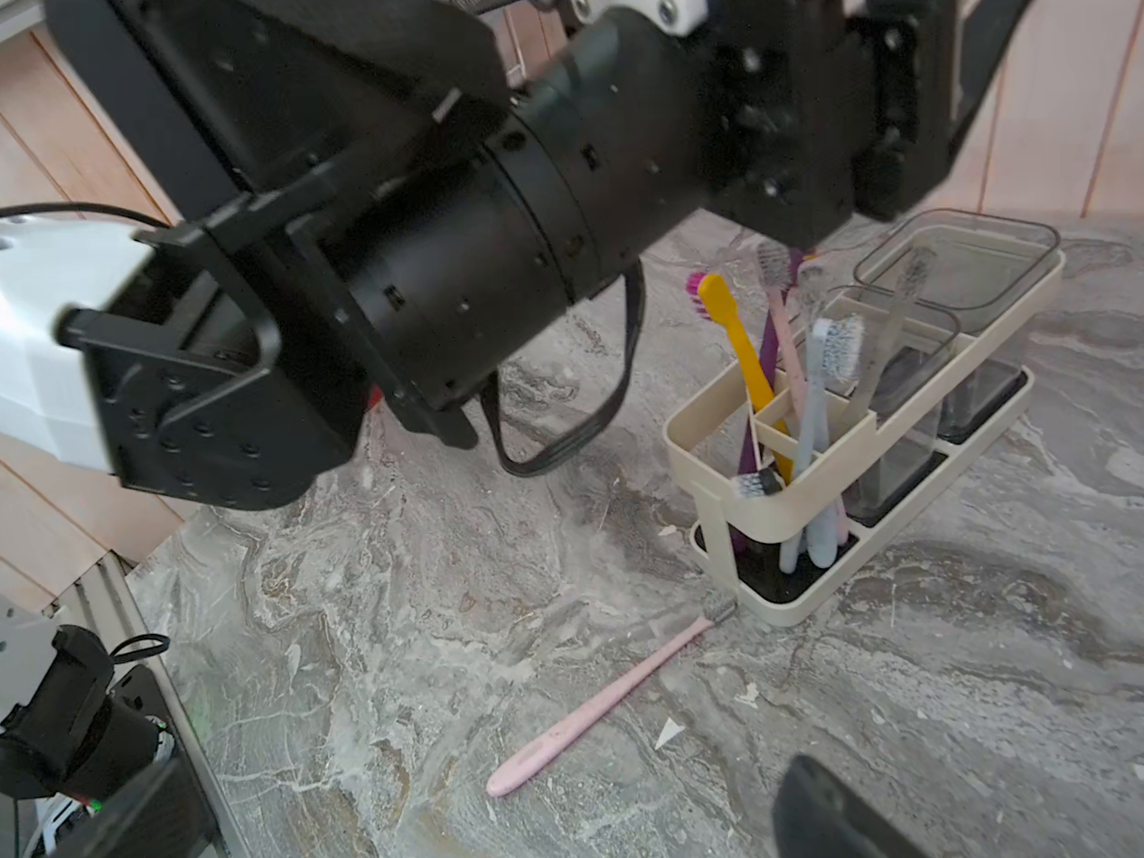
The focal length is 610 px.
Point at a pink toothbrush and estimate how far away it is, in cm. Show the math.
Pixel: (525, 764)
Edge pixels: (488, 793), (731, 596)
Size in pixels = sqrt((731 - 488)**2 + (793 - 596)**2) = 313 px
Physical size ~ 18.6 cm
Distance = focal length * physical size / size in pixels = 610 * 18.6 / 313 = 36.2 cm
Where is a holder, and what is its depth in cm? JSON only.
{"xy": [959, 331], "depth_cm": 31.6}
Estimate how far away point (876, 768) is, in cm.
30.1
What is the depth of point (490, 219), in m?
0.153
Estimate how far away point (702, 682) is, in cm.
36.2
